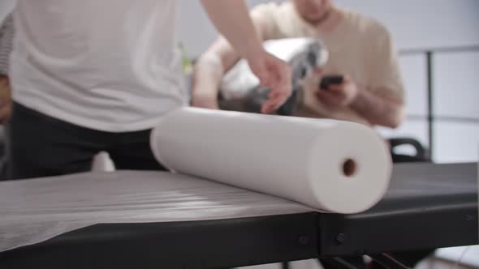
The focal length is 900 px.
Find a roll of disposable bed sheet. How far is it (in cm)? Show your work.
Position in the image: (278, 156)
Opposite edges: (151, 135), (390, 176)
Apparent span = √((390 - 151)² + (176 - 135)²) = 242 px
Actual span ≈ 46.9 cm
Depth = focal length × actual span / apparent span = 900 × 46.9 / 242 = 174.4 cm
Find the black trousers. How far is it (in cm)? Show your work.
Position in the image: (69, 147)
Opposite edges: (7, 142), (152, 153)
Apparent span = √((152 - 7)² + (153 - 142)²) = 145 px
Actual span ≈ 37.2 cm
Depth = focal length × actual span / apparent span = 900 × 37.2 / 145 = 230.9 cm
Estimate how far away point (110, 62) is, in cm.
232.8
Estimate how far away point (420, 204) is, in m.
1.687
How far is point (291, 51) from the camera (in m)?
3.267
